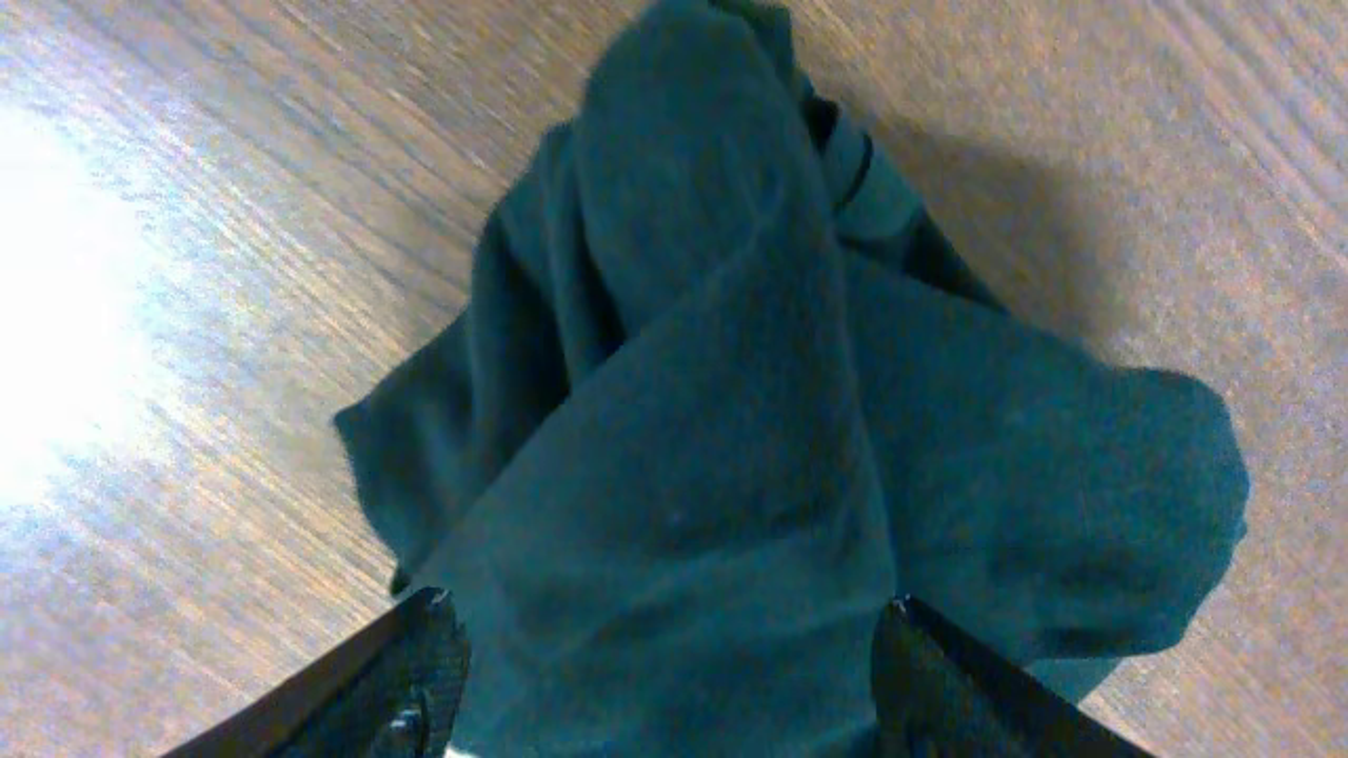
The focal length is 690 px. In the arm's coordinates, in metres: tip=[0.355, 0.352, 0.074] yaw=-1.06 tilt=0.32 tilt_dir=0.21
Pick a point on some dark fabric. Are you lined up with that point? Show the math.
Dark fabric: pixel (731, 430)
Spot straight below the gripper: (637, 474)
Gap right in the picture: about 0.011 m
Gap up in the picture: about 0.026 m
Picture right, in the arm's axes = (cos(yaw), sin(yaw)) = (cos(-1.06), sin(-1.06)) = (0.489, -0.872)
Picture up, in the arm's axes = (-sin(yaw), cos(yaw)) = (0.872, 0.489)
Move = gap right * picture right + gap up * picture up = 0.011 * (0.489, -0.872) + 0.026 * (0.872, 0.489) = (0.028, 0.003) m
Goal = tip + move = (0.355, 0.352) + (0.028, 0.003) = (0.383, 0.355) m
Length of the move = sqrt(0.028^2 + 0.003^2) = 0.028 m
Lined up (within 0.02 m)? 0.028 >= 0.02, so no
